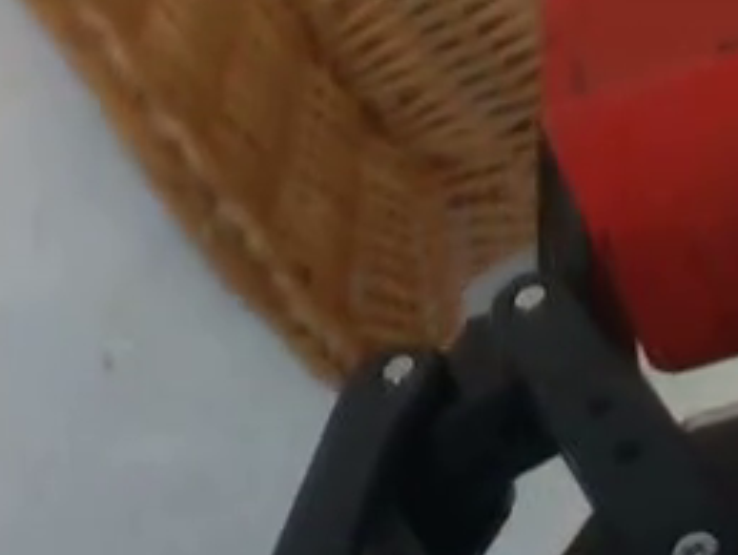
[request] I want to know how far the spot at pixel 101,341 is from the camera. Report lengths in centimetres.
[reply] 46.1 centimetres
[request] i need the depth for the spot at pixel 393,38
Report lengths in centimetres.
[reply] 39.5 centimetres
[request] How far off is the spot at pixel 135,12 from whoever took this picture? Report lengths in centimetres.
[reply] 35.3 centimetres
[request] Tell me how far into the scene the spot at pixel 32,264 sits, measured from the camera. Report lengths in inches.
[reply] 17.7 inches
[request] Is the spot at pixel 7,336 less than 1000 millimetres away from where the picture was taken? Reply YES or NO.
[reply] YES
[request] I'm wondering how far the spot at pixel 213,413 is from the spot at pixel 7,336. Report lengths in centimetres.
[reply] 5.6 centimetres
